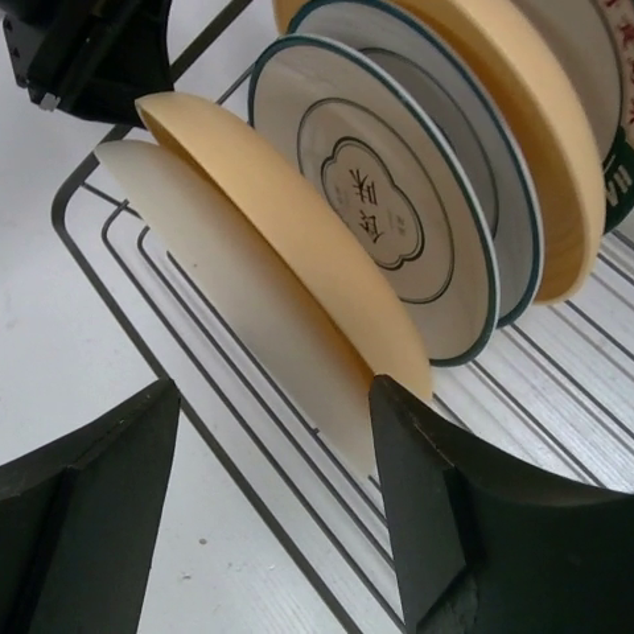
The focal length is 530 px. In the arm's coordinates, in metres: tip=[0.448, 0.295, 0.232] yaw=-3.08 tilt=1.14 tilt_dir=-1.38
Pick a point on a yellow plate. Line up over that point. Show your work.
Yellow plate: pixel (490, 33)
Where the gripper would land: (309, 403)
Error right in the picture: about 0.068 m
Error up in the picture: about 0.110 m
Picture right, in the arm's axes = (cos(yaw), sin(yaw)) = (cos(-3.08), sin(-3.08)) = (-0.998, -0.062)
Picture up, in the arm's axes = (-sin(yaw), cos(yaw)) = (0.062, -0.998)
Move = error right * picture right + error up * picture up = 0.068 * (-0.998, -0.062) + 0.110 * (0.062, -0.998) = (-0.061, -0.114) m
Target = tip + move = (0.448, 0.295) + (-0.061, -0.114) = (0.387, 0.181) m
Length of the move = sqrt((-0.061)^2 + (-0.114)^2) = 0.129 m
Lined up to begin with (within 0.02 m)? 0.129 >= 0.02, so no
